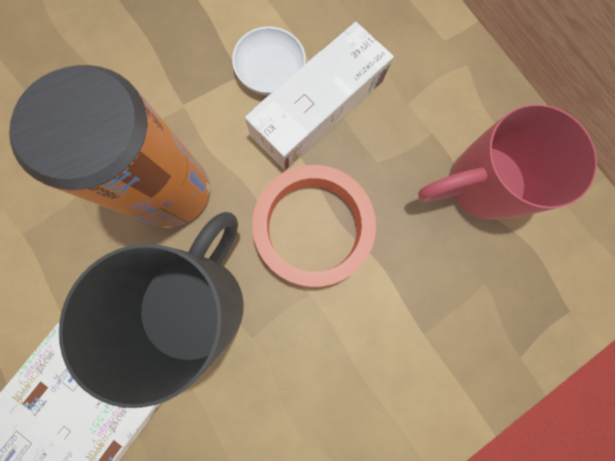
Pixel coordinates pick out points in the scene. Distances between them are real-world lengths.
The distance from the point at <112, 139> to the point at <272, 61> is 19.0 cm.
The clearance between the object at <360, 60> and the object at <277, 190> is 0.8 cm.
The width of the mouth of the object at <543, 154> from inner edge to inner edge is 7.4 cm.
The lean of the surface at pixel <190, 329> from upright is 90°.
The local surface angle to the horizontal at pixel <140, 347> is 88°.
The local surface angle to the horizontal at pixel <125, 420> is 0°.
